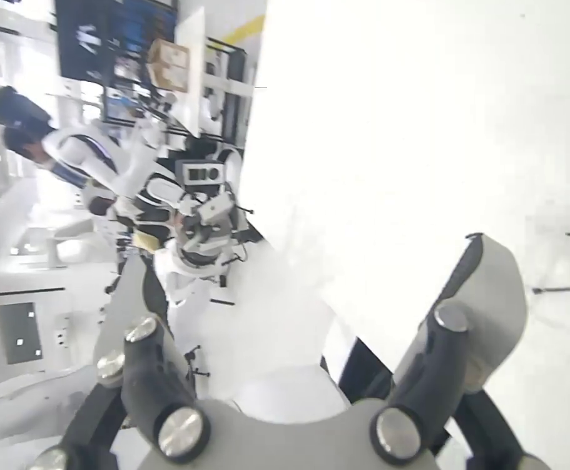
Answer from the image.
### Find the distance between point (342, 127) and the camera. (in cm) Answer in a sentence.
Judging by eye, point (342, 127) is 40.6 cm from the camera.

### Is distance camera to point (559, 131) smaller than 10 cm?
Nope

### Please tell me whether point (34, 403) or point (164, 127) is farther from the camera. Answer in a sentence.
Out of point (34, 403) and point (164, 127), the one further from the camera is point (164, 127).

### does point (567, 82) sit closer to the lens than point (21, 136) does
Yep

